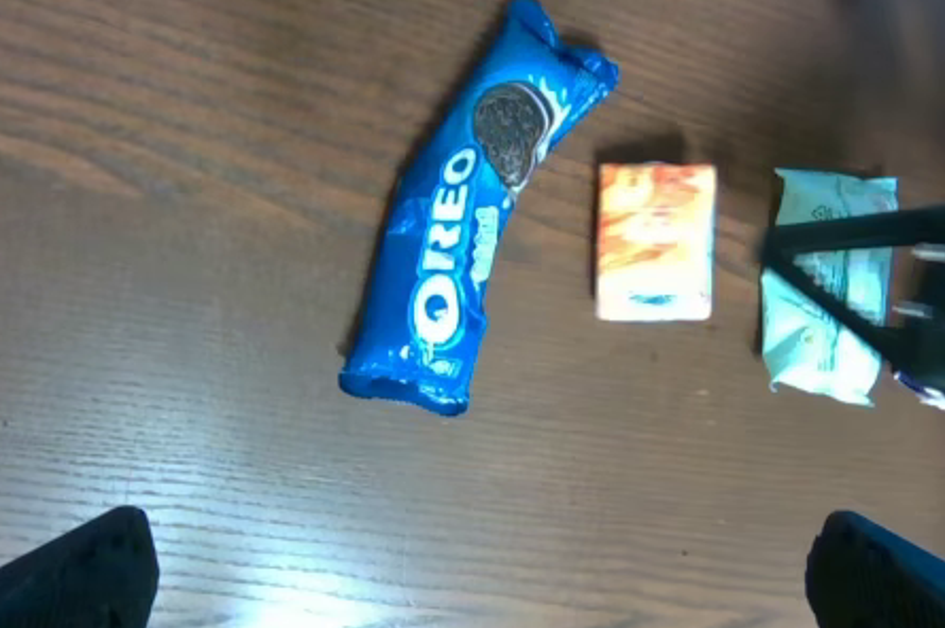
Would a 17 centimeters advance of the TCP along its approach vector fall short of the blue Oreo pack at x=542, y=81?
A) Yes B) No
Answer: A)
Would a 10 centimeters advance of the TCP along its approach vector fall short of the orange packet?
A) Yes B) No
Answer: A)
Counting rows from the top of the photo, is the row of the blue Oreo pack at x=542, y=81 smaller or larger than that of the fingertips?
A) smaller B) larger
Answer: A)
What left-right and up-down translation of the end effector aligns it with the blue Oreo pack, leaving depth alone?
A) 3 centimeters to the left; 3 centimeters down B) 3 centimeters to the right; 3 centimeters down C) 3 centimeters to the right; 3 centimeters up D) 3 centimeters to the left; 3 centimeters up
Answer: C)
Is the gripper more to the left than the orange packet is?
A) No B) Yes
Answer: B)
